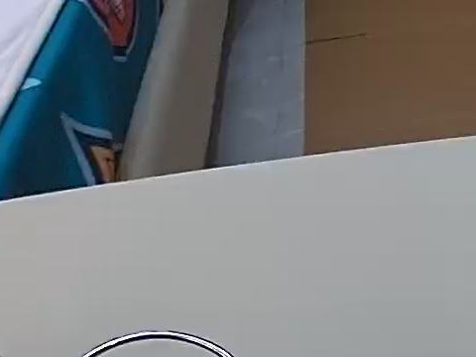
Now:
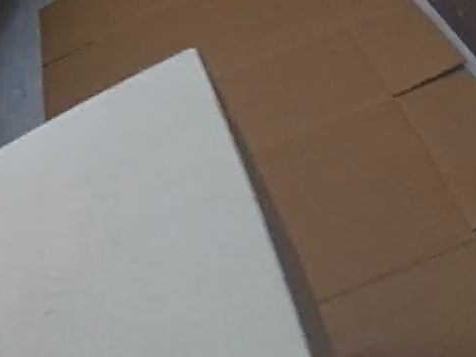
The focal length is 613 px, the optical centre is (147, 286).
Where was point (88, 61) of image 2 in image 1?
[358, 53]
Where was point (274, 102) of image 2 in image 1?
out of view
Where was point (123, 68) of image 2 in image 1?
[397, 72]
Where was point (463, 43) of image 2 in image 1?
out of view
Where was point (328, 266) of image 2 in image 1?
out of view
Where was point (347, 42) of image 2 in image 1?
out of view
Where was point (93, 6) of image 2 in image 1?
out of view
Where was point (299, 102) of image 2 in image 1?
out of view
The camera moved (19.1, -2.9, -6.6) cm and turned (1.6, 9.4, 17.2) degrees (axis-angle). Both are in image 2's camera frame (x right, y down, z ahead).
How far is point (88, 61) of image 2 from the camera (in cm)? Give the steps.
Same point in image 1: (358, 53)
Lens distortion: too large to triangulate
Estimated depth ~ 111.7 cm
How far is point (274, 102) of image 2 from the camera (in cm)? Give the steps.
Same point in image 1: out of view, so can't triangulate
Estimated depth ~ 87.2 cm
